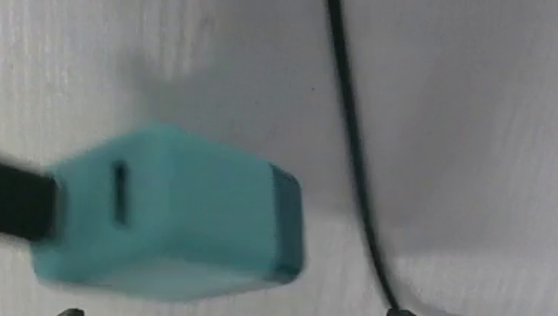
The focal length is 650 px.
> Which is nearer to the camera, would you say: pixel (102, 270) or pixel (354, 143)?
Pixel (102, 270).
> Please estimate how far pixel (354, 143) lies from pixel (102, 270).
7.0 cm.
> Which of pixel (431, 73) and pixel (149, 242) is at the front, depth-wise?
Pixel (149, 242).
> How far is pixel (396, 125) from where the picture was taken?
15.5 cm.
